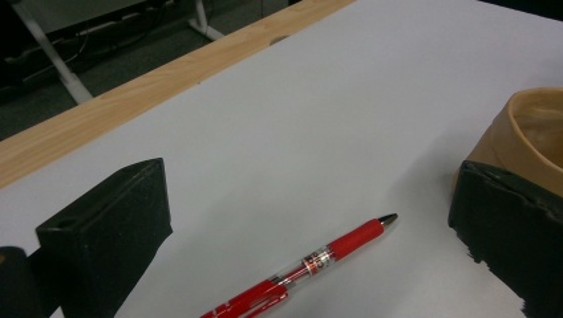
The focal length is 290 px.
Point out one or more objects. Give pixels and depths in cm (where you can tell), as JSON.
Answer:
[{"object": "pot", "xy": [525, 133]}, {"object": "red pen", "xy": [312, 261], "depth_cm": 17.4}]

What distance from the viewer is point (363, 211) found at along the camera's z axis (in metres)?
0.206

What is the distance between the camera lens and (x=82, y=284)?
59 mm

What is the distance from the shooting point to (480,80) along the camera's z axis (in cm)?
30.1

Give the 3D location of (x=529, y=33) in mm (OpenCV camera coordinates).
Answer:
(308, -157, 357)

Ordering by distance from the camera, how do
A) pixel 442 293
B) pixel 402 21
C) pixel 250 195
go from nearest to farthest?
pixel 442 293 → pixel 250 195 → pixel 402 21

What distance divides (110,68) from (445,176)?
5.718ft

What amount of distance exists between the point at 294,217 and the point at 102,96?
283mm

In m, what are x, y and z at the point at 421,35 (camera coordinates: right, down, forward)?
(0.179, -0.159, 0.366)

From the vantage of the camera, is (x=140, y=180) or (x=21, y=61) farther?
(x=21, y=61)

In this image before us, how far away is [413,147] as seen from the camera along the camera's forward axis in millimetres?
243

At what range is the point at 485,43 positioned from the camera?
348 mm

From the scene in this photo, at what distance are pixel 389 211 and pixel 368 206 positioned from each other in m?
0.015

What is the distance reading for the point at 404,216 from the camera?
0.665 ft

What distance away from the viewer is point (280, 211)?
0.684 feet

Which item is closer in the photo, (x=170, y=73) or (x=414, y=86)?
(x=414, y=86)

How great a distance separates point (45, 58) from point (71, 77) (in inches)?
10.95

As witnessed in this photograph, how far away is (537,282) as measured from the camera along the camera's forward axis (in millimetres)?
63
